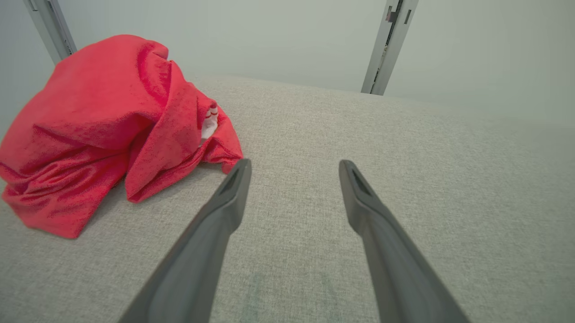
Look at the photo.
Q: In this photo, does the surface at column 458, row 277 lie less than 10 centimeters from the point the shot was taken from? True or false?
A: false
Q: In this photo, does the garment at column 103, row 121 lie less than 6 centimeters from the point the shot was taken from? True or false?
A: false
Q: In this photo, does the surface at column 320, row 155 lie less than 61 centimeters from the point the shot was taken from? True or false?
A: true
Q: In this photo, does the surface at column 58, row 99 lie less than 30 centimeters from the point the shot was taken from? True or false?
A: true
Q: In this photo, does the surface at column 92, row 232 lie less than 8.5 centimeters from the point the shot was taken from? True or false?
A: false
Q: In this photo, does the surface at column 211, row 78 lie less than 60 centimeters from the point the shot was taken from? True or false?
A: true
